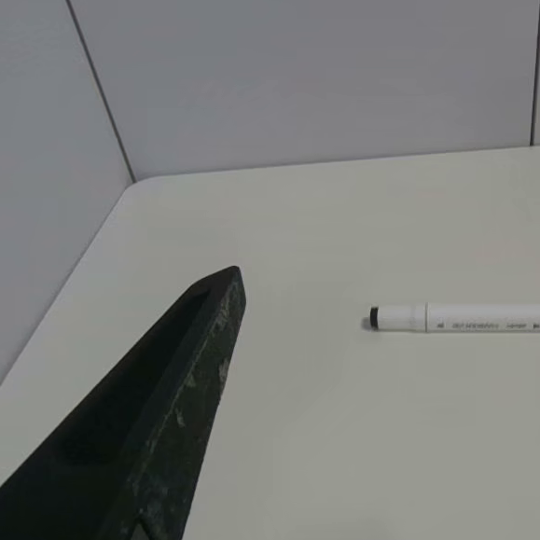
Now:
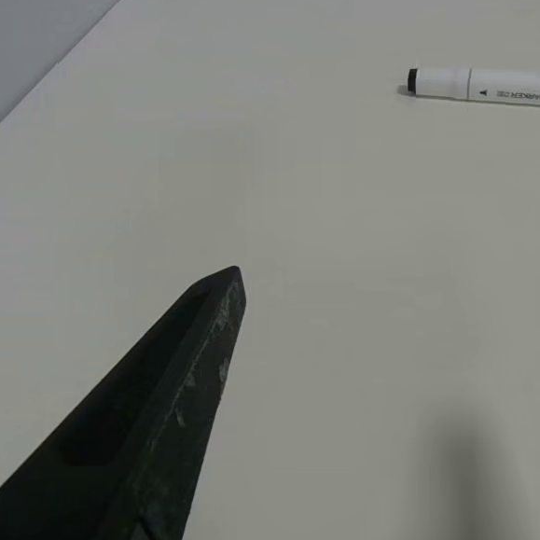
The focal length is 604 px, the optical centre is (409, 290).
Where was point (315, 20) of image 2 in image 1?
[281, 242]
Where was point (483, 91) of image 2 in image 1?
[440, 324]
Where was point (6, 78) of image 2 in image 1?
out of view
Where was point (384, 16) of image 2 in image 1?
[344, 230]
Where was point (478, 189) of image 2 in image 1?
[443, 441]
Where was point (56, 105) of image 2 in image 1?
[45, 372]
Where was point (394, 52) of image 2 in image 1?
[356, 276]
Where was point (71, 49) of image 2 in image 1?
[55, 299]
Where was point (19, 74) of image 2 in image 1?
[8, 342]
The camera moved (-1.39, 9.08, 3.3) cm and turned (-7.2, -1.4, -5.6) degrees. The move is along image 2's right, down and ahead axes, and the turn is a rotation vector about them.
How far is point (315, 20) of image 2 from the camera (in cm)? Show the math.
Match in image 1: (281, 242)
Lens distortion: small
Corrected for the turn = (281, 242) rotated by (7.2, 1.4, 5.6) degrees = (303, 153)
Shift in y = 153 - 20 = 133 px
Pixels from centre = 153 - 290 = -137 px
Depth = (focal length * move down - pixels from centre * move ahead) / shift = (604 * 9.08 - (-137) * 3.3) / 133 = (5484.32 - (-452.1)) / 133 = 5936.42 / 133 = 44.6 cm
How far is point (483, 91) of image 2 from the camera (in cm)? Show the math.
Match in image 1: (440, 324)
Lens distortion: small
Corrected for the turn = (440, 324) rotated by (7.2, 1.4, 5.6) degrees = (455, 252)
Shift in y = 252 - 91 = 161 px
Pixels from centre = 252 - 290 = -38 px
Depth = (focal length * move down - pixels from centre * move ahead) / shift = (604 * 9.08 - (-38) * 3.3) / 161 = (5484.32 - (-125.4)) / 161 = 5609.72 / 161 = 34.8 cm
